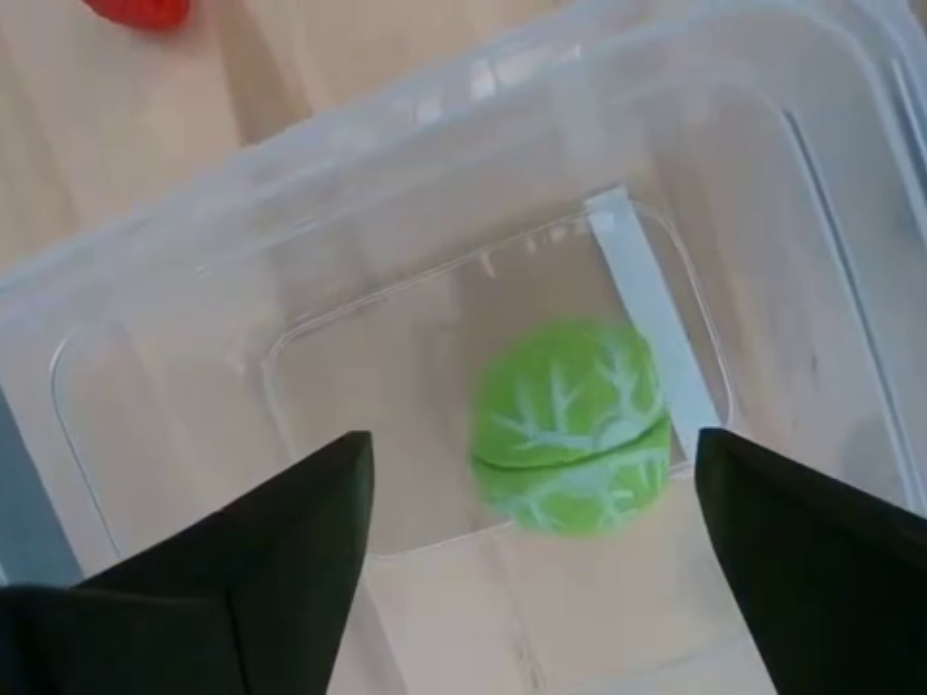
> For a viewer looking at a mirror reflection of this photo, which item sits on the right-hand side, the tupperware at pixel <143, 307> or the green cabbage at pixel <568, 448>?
the tupperware
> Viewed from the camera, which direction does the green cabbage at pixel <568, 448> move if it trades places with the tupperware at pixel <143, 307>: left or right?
left
